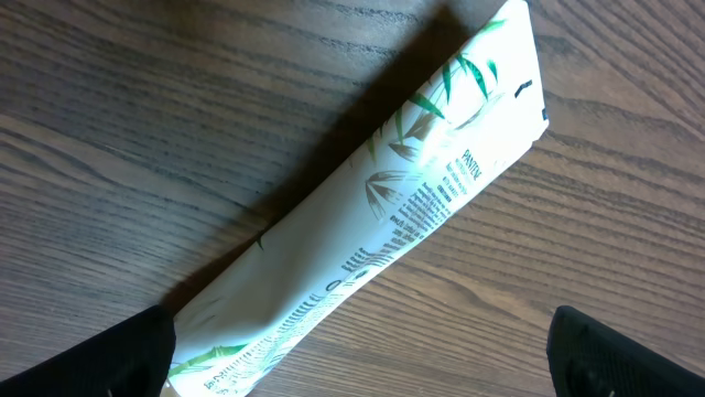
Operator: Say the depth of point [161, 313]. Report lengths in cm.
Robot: 9.0 centimetres.
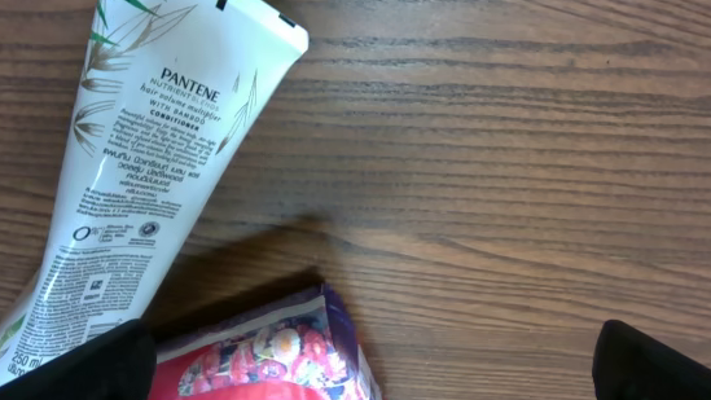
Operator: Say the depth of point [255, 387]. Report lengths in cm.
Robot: 18.0 centimetres.
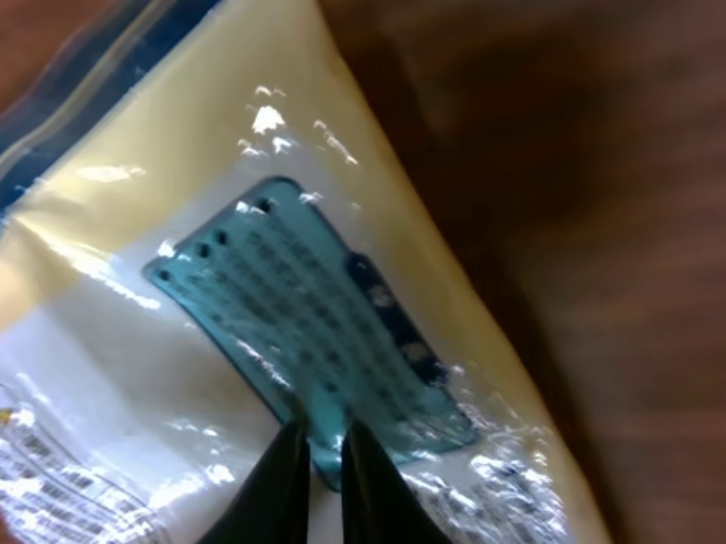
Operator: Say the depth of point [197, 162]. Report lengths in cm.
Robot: 9.7 centimetres.
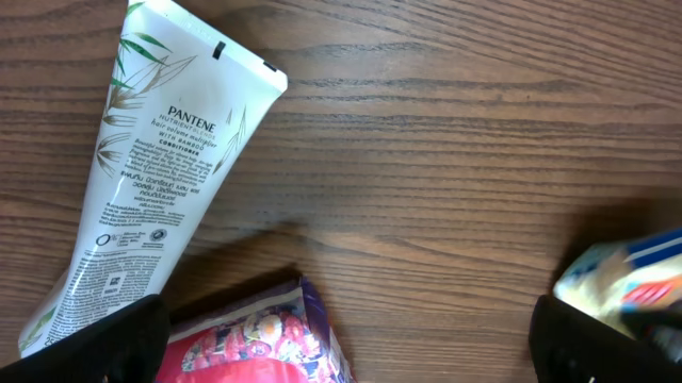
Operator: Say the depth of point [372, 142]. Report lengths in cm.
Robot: 20.6 centimetres.
